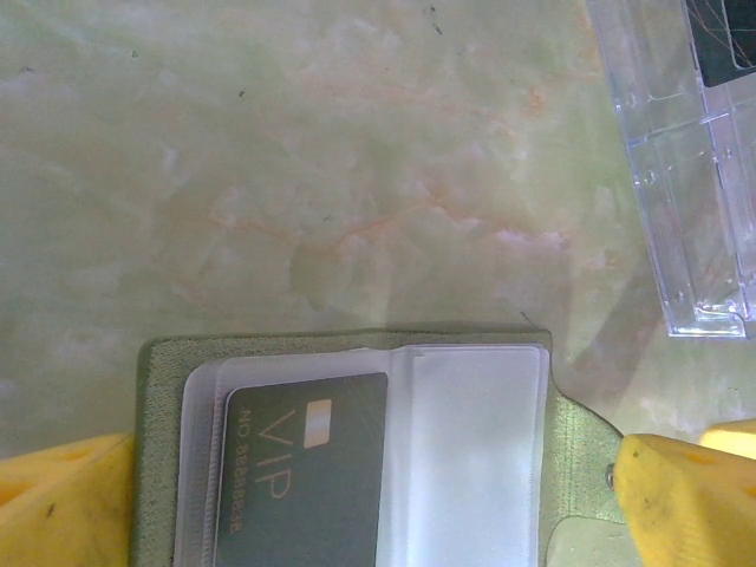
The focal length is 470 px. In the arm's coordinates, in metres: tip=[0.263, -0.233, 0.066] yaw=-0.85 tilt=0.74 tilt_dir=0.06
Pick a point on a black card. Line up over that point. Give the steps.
Black card: pixel (306, 467)
Where the gripper would land: (328, 402)
Offset right in the image ≈ -0.007 m
Offset up in the image ≈ -0.015 m
Image right, in the arm's axes = (cos(yaw), sin(yaw)) = (cos(-0.85), sin(-0.85)) = (0.660, -0.751)
Image up, in the arm's axes = (-sin(yaw), cos(yaw)) = (0.751, 0.660)
Move = offset right × image right + offset up × image up = -0.007 × (0.660, -0.751) + (-0.015) × (0.751, 0.660) = (-0.016, -0.005) m
Goal = tip + move = (0.263, -0.233) + (-0.016, -0.005) = (0.247, -0.238) m
Distance to move = √((-0.016)² + (-0.005)²) = 0.017 m
Lined up before moving (within 0.02 m)? 0.017 < 0.02, so yes
